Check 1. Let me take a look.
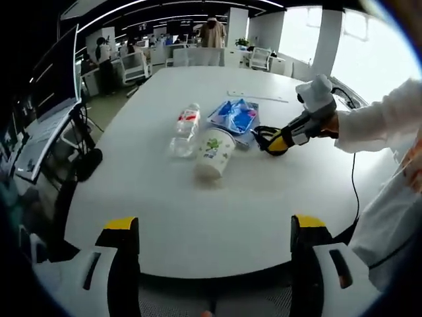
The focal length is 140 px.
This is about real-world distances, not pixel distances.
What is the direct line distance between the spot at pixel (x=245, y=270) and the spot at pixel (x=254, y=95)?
0.604 m

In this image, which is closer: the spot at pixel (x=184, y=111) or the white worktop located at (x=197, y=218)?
the white worktop located at (x=197, y=218)

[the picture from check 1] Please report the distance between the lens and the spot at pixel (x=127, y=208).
0.211 m

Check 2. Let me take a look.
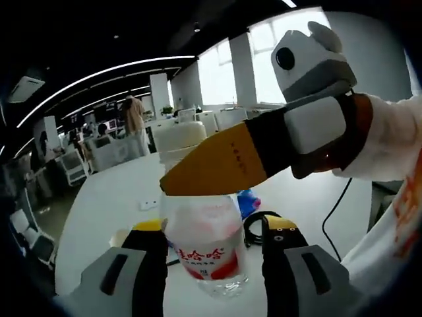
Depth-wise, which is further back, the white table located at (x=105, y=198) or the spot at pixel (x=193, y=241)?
the white table located at (x=105, y=198)

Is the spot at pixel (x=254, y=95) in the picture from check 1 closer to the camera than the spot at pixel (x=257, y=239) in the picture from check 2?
no

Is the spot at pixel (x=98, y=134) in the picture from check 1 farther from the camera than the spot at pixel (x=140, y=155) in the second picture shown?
yes

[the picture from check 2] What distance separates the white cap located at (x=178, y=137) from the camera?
0.077 m

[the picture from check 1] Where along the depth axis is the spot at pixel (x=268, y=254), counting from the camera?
0.175 m

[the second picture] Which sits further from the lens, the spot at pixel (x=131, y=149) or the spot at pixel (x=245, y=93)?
the spot at pixel (x=245, y=93)

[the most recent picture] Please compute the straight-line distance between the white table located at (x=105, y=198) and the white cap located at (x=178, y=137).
0.656 m

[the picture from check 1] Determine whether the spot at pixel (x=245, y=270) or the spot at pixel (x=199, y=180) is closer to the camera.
the spot at pixel (x=245, y=270)

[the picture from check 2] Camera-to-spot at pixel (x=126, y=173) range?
0.695 m

